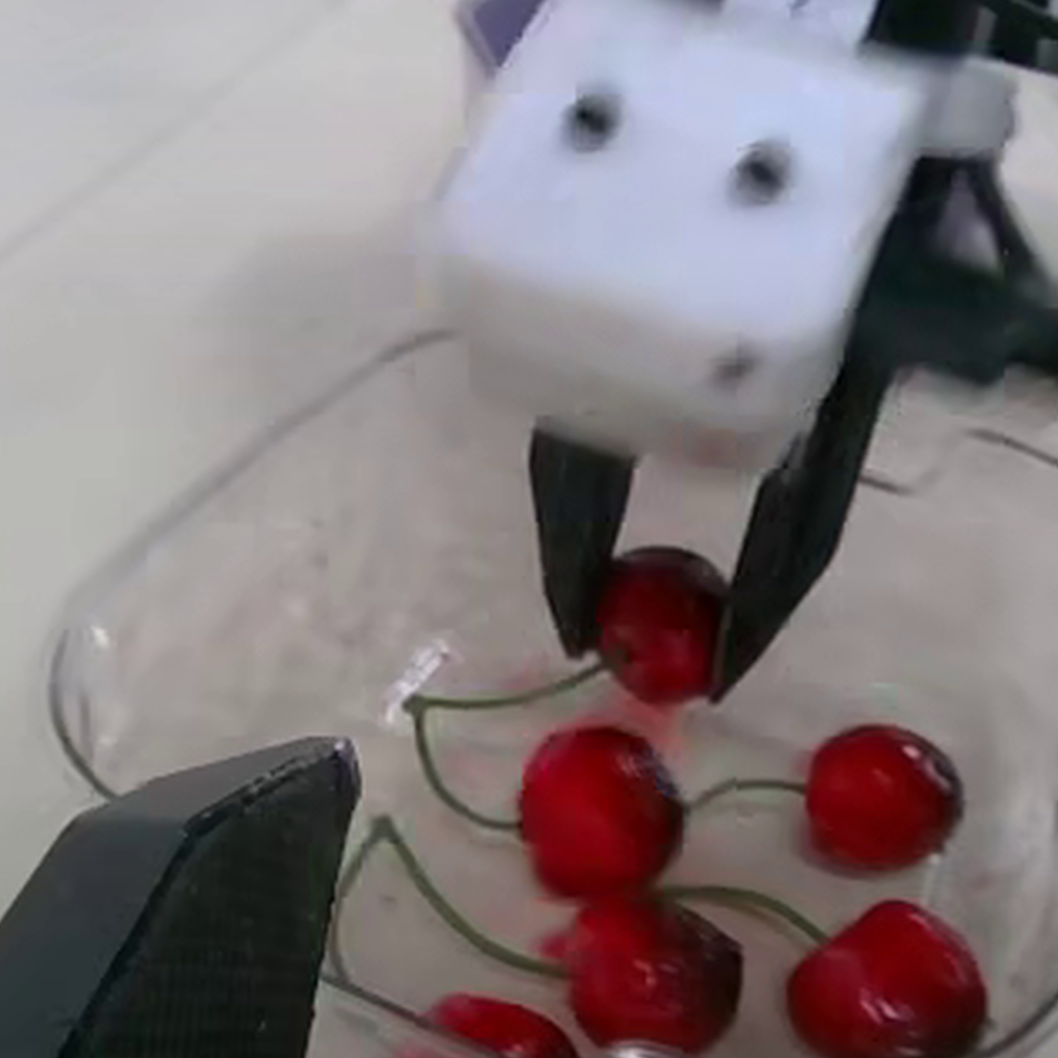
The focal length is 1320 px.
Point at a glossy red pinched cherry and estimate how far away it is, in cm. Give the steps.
Position in the image: (888, 999)
Edge pixels: (820, 1054), (965, 945)
Apparent size = √((965 - 820)² + (1054 - 945)²) = 181 px
Real size ≈ 3.0 cm
Distance from the camera = focal length × real size / apparent size = 1320 × 3.0 / 181 = 21.9 cm
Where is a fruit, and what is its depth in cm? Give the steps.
Position in the image: (597, 791)
Edge pixels: (520, 813), (684, 813)
Apparent size = 684 - 520 = 164 px
Real size ≈ 2.9 cm
Distance from the camera = focal length × real size / apparent size = 1320 × 2.9 / 164 = 23.3 cm
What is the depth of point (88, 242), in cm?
41.6
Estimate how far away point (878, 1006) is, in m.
0.212
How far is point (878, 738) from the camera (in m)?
0.247
